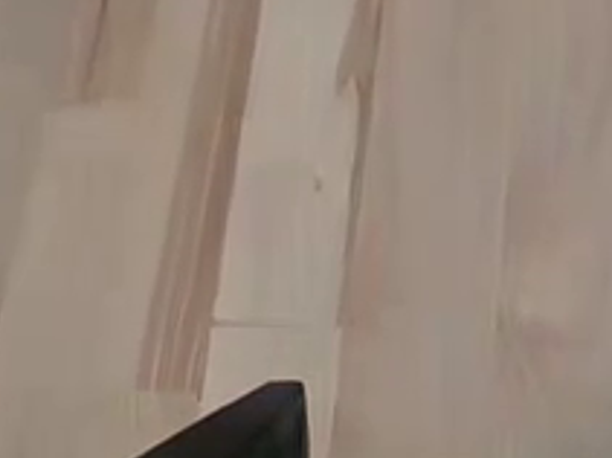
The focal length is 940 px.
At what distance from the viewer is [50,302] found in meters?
0.336

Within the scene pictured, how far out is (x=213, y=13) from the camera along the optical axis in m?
0.333

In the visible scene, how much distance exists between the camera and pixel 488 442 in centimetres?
23.3

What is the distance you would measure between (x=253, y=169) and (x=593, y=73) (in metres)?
0.111

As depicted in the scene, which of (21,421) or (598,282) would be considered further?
(21,421)

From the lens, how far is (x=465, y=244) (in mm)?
252

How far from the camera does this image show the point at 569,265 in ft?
0.766

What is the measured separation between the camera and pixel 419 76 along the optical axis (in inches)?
10.90

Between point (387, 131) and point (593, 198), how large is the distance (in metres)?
0.069

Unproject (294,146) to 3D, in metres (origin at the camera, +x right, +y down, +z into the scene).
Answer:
(-0.002, -0.025, 0.296)

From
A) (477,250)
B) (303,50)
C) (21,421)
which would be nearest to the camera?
(477,250)

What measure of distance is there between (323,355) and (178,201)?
0.260 feet

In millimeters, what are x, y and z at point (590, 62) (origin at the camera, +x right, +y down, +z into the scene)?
(77, -45, 247)

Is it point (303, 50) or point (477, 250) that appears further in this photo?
point (303, 50)

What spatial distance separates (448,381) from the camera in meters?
0.244

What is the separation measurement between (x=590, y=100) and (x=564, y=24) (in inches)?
0.99

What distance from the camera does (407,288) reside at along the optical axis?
0.850 feet

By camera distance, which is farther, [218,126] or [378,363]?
[218,126]

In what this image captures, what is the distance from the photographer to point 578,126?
24.4 centimetres

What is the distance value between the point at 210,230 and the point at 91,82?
87 mm

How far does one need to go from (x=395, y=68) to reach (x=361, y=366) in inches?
3.53

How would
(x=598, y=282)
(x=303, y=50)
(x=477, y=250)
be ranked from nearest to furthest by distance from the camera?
(x=598, y=282) → (x=477, y=250) → (x=303, y=50)

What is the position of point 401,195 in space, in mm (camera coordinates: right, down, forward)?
(28, -9, 269)
